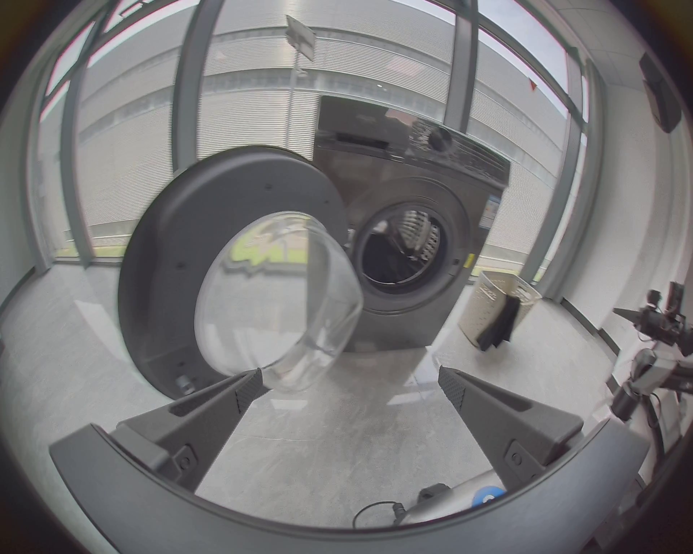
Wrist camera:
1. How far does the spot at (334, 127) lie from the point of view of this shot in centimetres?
32.7 centimetres
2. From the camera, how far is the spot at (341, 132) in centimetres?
33.4 centimetres
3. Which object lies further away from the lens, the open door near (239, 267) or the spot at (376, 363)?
the spot at (376, 363)
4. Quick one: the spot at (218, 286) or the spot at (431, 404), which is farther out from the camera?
the spot at (431, 404)
